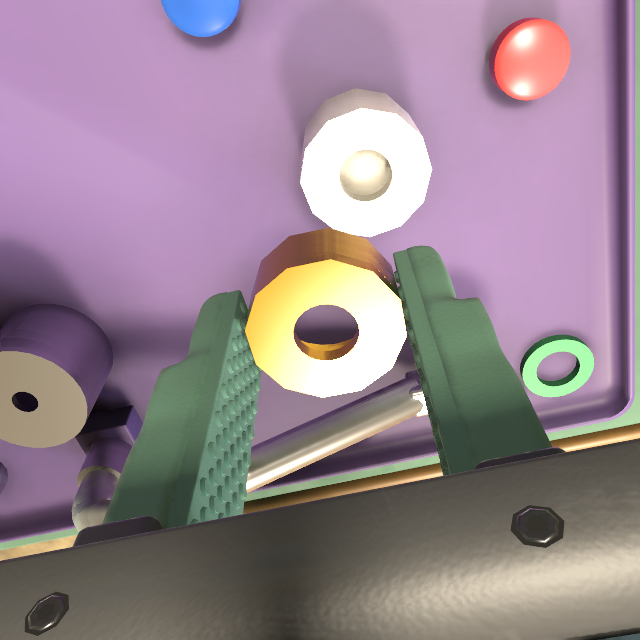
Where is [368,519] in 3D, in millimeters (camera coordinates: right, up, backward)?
(5, -21, -63)

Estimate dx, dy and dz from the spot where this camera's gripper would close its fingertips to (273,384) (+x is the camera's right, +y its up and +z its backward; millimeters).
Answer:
(-22, -33, -121)

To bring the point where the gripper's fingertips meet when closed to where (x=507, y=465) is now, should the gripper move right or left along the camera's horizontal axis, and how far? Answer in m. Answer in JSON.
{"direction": "right", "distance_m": 0.018}

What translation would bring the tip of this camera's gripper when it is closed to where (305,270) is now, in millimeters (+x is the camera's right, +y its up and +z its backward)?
(-5, 7, 20)

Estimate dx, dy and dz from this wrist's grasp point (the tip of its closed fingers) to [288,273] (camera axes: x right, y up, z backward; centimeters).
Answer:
(-0.8, 0.6, 2.0)

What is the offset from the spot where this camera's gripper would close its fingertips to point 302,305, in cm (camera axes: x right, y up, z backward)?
(-0.5, -0.1, 1.6)

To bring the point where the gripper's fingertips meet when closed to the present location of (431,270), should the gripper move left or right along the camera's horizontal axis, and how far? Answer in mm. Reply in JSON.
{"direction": "right", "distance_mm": 23}

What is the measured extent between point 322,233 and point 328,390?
3.8cm

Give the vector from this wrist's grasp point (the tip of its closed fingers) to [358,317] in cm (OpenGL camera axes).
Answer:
(0.7, -0.3, 1.4)

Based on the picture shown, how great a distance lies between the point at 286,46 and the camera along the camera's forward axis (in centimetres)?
20.2

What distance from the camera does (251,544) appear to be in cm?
6.4

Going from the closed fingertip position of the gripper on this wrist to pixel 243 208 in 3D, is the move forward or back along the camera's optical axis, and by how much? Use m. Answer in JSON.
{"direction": "forward", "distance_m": 0.079}

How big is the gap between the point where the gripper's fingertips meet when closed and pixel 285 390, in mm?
130

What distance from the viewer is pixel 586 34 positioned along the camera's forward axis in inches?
7.93

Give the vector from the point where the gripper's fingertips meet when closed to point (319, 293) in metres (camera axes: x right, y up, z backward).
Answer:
(-0.001, 0.002, 0.017)

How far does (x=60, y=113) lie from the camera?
0.213 meters

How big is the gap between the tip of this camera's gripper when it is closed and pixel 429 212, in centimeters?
9.7

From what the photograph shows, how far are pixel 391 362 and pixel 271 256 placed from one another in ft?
0.127

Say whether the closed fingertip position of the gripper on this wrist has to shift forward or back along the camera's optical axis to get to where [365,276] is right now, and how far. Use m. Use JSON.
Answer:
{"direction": "back", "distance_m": 0.019}

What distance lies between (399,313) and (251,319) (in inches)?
1.33
